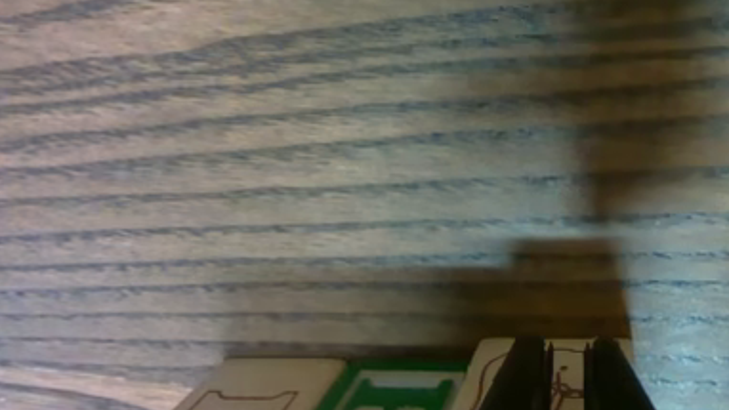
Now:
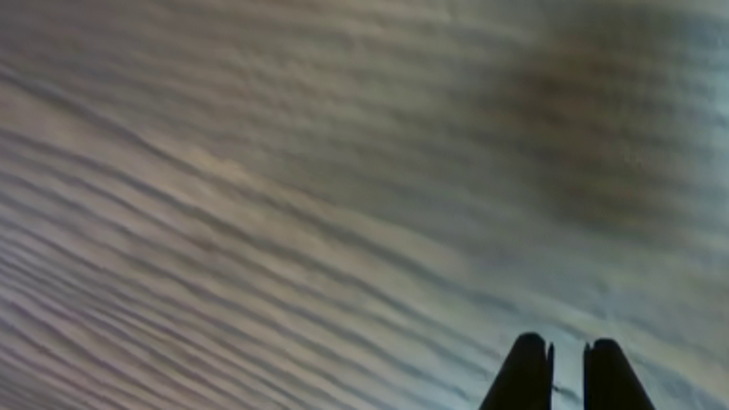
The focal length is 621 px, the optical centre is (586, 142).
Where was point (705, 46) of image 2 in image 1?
out of view
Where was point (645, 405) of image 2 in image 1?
on the gripper
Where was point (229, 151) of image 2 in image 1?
out of view
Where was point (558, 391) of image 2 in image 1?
on the gripper
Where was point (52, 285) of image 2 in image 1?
out of view
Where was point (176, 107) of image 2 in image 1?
out of view
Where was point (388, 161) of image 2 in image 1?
out of view
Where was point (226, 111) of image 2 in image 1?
out of view
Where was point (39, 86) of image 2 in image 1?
out of view
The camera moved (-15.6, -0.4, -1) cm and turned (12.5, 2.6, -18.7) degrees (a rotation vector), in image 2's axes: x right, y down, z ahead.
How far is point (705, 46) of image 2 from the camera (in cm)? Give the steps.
Match in image 1: out of view, so can't triangulate
Depth ~ 13.0 cm
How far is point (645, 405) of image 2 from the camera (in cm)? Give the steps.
Match in image 1: it moves with the camera, so can't triangulate
Depth ~ 7.2 cm
